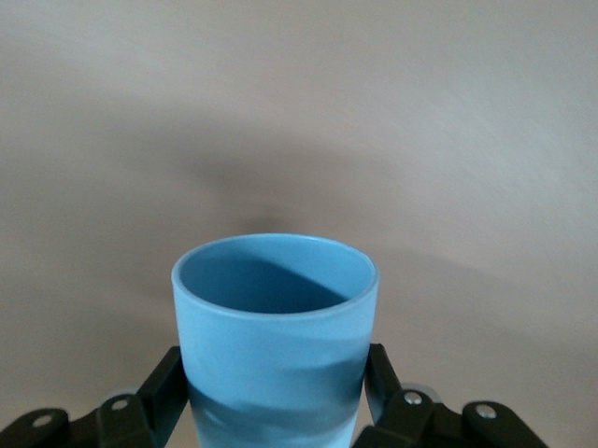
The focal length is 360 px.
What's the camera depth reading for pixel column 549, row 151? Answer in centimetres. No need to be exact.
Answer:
22 cm
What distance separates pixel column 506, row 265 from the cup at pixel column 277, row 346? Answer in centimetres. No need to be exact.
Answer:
20 cm
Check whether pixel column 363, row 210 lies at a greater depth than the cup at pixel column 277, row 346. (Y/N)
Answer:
Y
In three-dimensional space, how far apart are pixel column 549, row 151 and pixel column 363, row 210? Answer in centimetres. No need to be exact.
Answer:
12 cm
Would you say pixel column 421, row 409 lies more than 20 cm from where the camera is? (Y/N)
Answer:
N
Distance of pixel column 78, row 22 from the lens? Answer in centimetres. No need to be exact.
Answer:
25 cm
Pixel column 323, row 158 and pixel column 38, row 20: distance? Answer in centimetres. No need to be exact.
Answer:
23 cm
